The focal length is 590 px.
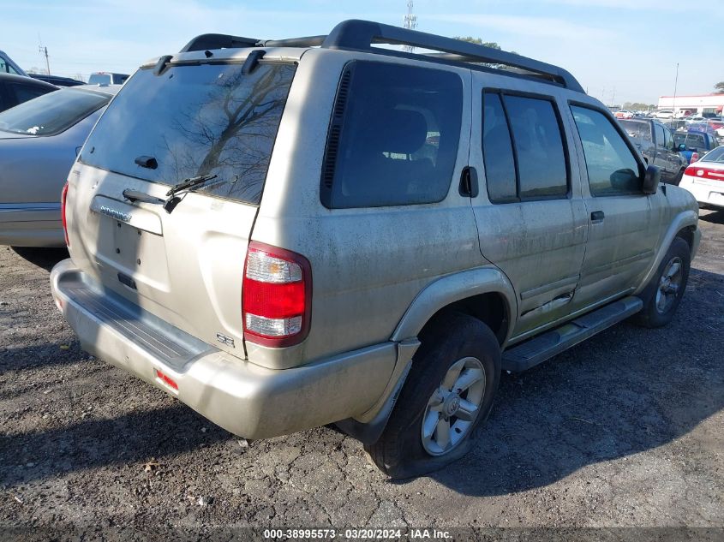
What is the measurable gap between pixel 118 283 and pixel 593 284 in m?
3.05

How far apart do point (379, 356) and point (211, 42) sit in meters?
2.15

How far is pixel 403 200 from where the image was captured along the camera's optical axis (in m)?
2.60

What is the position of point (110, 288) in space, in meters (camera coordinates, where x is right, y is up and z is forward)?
(-1.31, -0.09, 3.09)

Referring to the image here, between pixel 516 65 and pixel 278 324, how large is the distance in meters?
2.46

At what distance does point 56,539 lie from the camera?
8.05ft

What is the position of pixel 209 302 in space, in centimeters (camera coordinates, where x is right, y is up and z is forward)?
(-61, -13, 239)

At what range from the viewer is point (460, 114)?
2.96m

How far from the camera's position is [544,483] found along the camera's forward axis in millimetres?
3082

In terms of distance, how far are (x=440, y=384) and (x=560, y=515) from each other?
84 centimetres

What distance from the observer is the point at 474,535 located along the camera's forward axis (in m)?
2.68

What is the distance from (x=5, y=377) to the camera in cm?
371

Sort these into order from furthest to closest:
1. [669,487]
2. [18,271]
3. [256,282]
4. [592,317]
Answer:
1. [18,271]
2. [592,317]
3. [669,487]
4. [256,282]

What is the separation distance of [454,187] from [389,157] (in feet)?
1.43

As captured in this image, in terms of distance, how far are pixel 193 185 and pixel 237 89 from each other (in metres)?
0.48

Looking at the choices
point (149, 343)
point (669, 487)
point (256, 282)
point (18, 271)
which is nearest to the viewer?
point (256, 282)

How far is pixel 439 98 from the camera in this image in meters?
2.88

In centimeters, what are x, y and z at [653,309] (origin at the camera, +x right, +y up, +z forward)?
(257, -34, 522)

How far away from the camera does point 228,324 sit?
234 cm

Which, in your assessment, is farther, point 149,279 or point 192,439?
point 192,439

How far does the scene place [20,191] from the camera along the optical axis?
5.03 metres

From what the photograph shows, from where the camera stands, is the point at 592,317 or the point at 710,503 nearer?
the point at 710,503
